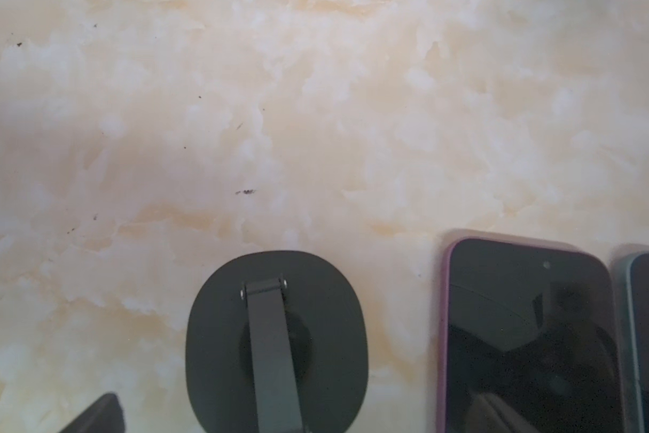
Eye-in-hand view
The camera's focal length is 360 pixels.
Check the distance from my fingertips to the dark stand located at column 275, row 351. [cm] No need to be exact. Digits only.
4
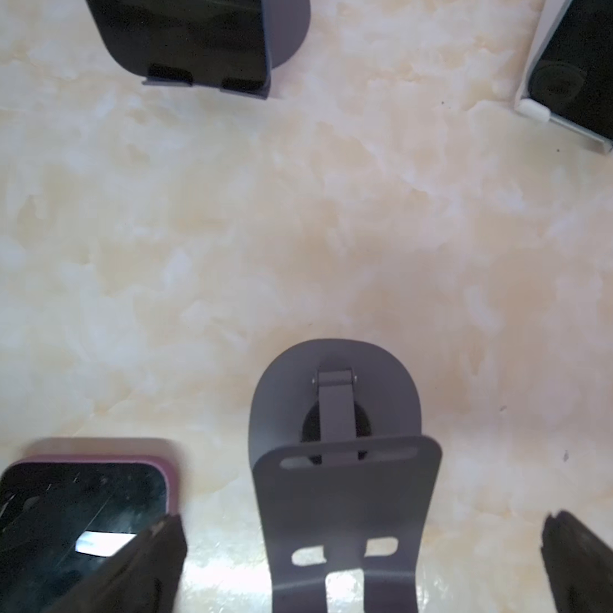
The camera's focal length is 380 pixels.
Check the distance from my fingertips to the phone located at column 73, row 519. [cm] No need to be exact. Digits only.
14
